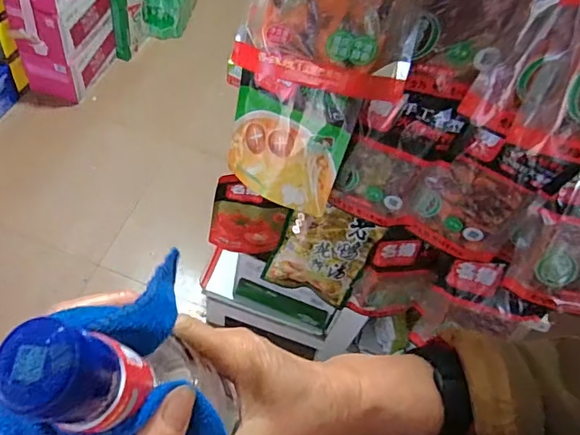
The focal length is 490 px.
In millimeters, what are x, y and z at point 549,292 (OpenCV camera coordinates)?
(351, 98, 751)

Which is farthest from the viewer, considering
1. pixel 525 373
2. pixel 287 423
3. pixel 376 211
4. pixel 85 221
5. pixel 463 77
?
pixel 85 221

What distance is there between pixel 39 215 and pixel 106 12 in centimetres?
85.2

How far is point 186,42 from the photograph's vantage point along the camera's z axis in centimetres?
207.2

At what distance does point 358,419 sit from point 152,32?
82.47 inches

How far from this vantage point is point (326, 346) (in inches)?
53.18

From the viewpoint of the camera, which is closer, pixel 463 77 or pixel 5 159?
pixel 463 77

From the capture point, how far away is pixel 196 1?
2236 millimetres

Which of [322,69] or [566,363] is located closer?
[566,363]

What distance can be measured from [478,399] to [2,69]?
188.3 centimetres

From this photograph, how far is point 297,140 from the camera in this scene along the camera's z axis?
0.706 m

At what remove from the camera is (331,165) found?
27.87 inches

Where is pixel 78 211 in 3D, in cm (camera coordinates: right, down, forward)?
(-71.6, -2.2, 155.0)

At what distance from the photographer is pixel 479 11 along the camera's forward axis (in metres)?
0.522

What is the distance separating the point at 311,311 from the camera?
126.4 cm

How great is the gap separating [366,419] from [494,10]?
422mm

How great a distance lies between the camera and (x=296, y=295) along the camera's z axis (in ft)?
4.024

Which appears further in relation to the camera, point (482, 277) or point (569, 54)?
point (482, 277)

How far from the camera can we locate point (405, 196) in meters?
0.756

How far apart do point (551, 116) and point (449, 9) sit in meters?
0.147

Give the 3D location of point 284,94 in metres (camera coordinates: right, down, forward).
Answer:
(-0.012, -0.178, 0.688)

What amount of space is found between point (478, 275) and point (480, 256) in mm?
91

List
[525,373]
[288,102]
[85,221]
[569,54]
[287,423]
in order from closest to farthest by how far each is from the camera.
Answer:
[287,423] → [525,373] → [569,54] → [288,102] → [85,221]
